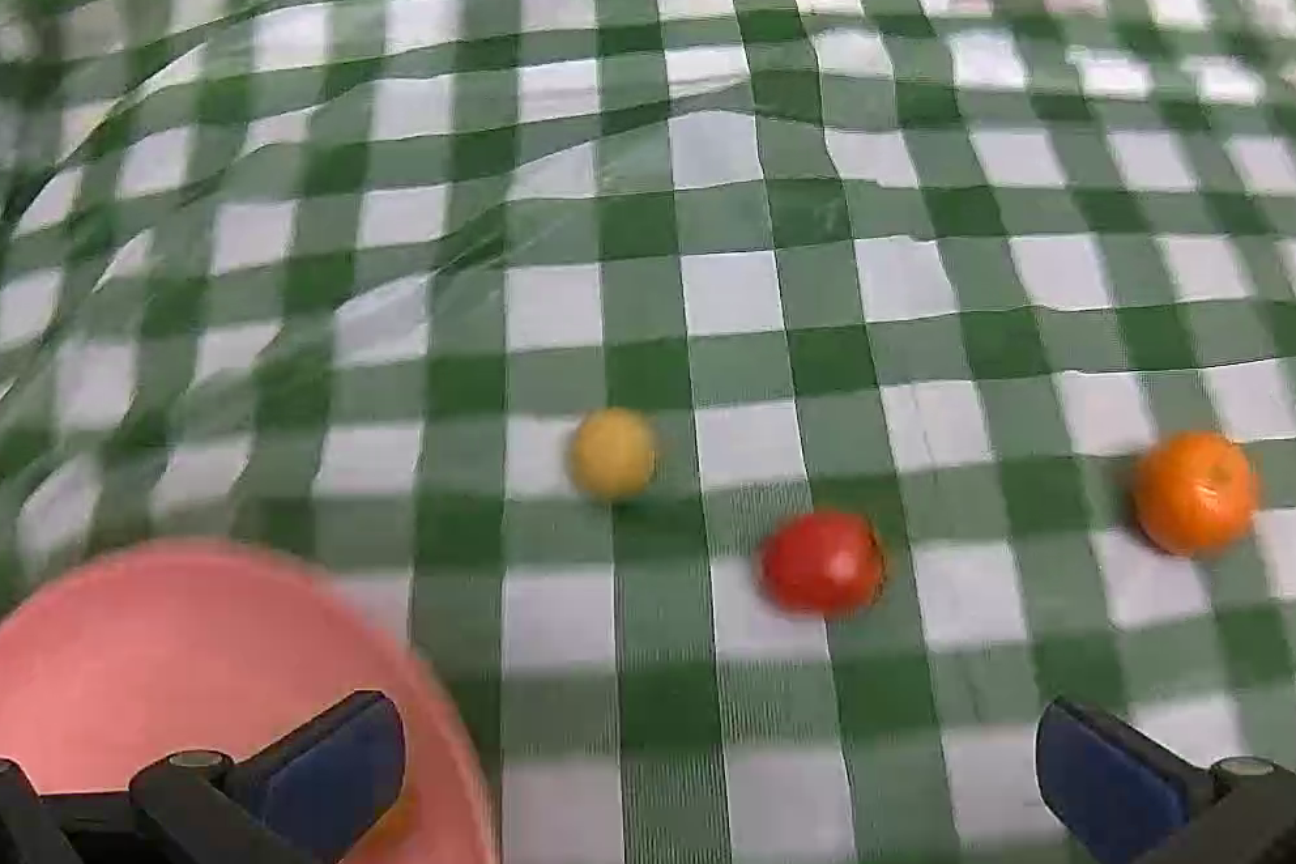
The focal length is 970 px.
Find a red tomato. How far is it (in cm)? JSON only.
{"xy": [819, 564], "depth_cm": 27.1}
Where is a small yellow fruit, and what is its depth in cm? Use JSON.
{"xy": [617, 446], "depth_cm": 29.6}
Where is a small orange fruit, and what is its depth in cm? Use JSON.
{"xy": [1197, 486], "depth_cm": 27.2}
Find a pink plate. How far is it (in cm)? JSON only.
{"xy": [152, 652], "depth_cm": 26.0}
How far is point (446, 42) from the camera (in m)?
0.397
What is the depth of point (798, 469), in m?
0.308
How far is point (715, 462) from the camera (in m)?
0.310
